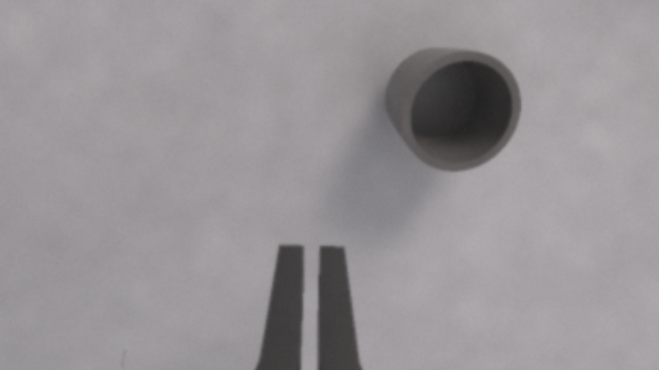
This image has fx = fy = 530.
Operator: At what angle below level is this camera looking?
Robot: 67 degrees
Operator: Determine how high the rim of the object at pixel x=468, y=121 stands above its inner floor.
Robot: 2.1cm
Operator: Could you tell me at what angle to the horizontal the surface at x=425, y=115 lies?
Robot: 0 degrees
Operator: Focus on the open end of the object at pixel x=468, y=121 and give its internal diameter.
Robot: 2.8cm
